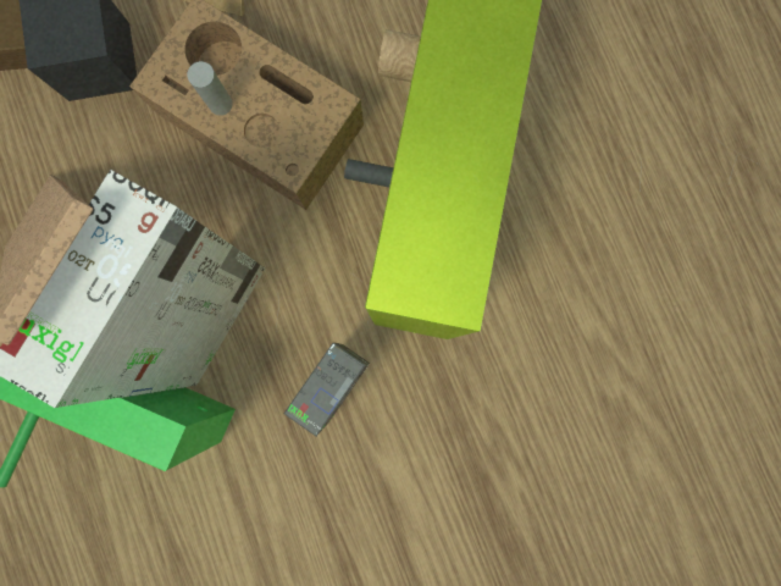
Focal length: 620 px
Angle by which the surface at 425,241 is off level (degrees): 0
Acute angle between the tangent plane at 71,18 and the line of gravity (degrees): 90
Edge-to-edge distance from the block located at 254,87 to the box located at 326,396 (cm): 10
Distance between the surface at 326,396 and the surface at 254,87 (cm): 20
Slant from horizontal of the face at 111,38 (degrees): 90
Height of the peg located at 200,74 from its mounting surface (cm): 4
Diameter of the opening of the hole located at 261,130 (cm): 2
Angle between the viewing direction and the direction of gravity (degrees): 6
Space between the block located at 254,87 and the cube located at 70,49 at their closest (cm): 2
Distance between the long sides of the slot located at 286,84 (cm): 1
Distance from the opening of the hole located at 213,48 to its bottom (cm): 3
